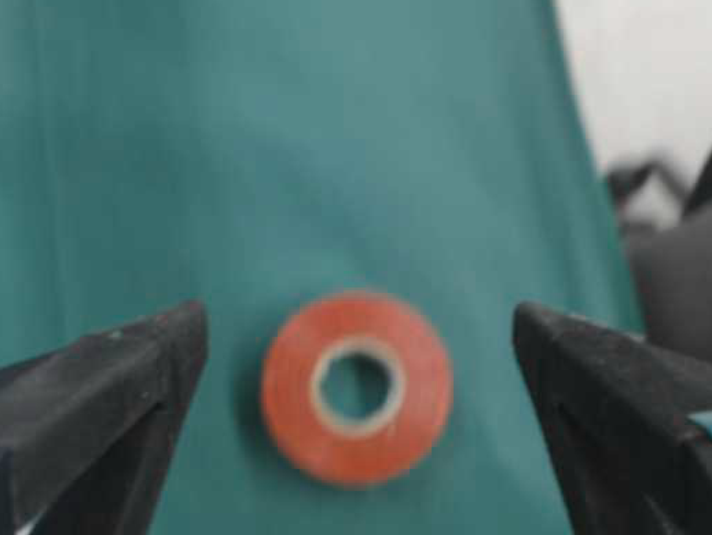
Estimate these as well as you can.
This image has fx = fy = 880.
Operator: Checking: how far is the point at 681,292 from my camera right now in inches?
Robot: About 24.8 inches
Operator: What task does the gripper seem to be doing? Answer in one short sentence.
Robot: It seems to be reaching down to pick up a ring-shaped roll.
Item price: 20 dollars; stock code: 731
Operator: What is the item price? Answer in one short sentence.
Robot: The item price is 20 dollars.
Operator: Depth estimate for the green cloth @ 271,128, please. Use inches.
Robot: About 14.8 inches
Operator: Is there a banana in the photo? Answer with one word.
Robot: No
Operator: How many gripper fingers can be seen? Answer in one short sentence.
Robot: Two gripper fingers can be seen.
